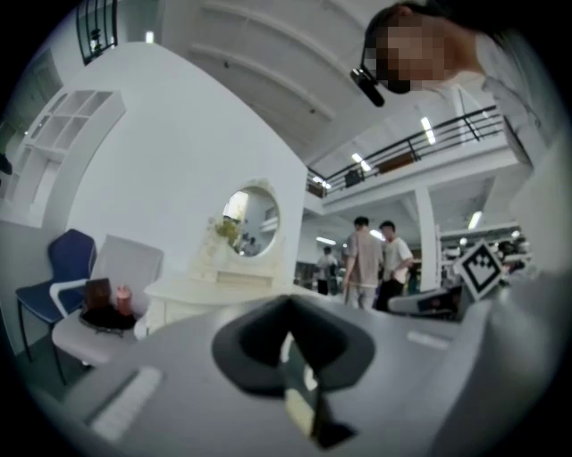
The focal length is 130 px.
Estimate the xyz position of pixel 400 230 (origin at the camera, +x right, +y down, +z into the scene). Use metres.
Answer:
(4.426, 0.084, 4.134)

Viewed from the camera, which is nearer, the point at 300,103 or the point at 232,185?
the point at 232,185

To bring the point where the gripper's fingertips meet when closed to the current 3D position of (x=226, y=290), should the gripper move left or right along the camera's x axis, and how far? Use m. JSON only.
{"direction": "left", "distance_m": 0.294}

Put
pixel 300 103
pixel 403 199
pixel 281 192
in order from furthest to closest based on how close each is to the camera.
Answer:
pixel 300 103 > pixel 403 199 > pixel 281 192

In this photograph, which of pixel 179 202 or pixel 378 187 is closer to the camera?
pixel 179 202

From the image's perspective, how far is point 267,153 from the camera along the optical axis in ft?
3.819

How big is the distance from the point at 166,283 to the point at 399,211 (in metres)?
4.467

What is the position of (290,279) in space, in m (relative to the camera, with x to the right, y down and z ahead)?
(0.065, 0.412, 1.040)

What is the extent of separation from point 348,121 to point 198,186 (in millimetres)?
5069

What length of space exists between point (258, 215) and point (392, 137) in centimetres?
657.3

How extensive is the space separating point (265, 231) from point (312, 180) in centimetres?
335.2

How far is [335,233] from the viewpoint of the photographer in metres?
5.758

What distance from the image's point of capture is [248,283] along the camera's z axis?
0.879 m

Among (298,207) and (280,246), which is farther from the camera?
(298,207)

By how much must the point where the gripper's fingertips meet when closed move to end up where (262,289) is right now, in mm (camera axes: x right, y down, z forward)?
(-135, 330, 688)

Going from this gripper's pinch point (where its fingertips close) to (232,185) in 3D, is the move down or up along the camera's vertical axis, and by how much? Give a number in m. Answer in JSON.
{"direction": "up", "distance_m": 0.384}

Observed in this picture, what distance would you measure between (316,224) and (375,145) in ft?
14.444

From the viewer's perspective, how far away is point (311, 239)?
4.939m

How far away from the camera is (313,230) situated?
16.574 ft

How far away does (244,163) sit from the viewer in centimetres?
103.4

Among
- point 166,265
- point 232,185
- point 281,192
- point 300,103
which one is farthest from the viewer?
point 300,103

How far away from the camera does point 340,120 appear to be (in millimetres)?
3837

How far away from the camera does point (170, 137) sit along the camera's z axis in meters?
0.742

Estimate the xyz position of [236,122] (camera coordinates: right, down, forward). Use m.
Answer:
(-0.430, -0.987, 1.033)

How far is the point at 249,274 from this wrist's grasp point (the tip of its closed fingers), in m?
0.817

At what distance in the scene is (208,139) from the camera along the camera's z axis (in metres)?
0.897

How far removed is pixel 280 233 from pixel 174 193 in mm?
841
